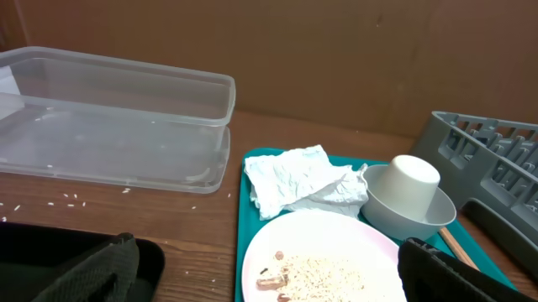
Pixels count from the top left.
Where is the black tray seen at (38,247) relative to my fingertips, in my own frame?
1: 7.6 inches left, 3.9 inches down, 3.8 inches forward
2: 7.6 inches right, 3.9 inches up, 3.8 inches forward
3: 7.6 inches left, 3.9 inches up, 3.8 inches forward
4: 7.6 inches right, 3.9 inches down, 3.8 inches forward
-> 1
